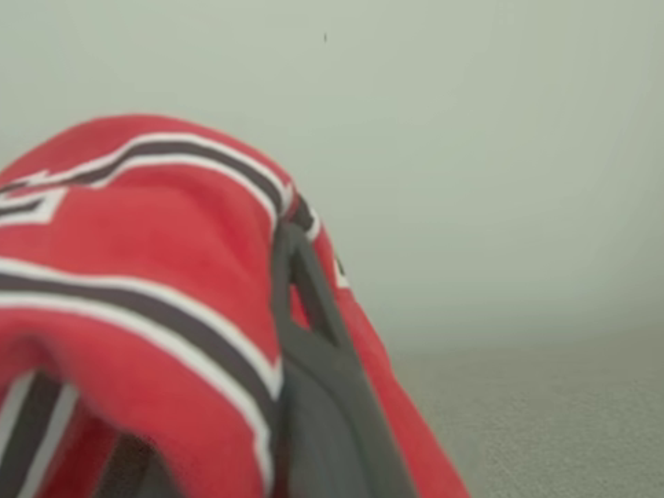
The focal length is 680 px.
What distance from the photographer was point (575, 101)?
0.86 m

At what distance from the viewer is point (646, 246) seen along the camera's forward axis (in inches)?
39.34

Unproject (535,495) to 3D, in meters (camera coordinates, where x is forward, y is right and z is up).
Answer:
(0.506, 0.145, -0.178)

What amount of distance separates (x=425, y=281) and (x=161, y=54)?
43.4 cm

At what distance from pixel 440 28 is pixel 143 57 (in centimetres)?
31.7

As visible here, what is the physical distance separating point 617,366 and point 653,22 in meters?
0.41

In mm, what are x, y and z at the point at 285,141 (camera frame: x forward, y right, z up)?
(740, -50, 116)

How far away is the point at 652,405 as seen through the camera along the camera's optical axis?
0.66 metres

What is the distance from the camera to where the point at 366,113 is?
76.9cm

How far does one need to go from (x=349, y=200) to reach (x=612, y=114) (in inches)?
13.46

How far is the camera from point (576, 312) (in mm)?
1008

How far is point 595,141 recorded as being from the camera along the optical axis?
2.940 ft

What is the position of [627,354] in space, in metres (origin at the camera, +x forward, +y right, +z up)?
(0.718, 0.289, -0.105)

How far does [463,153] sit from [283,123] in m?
0.23

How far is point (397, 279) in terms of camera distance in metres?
0.88

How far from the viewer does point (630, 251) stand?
0.99 m

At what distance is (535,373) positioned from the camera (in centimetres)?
67.1

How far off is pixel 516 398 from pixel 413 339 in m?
0.30
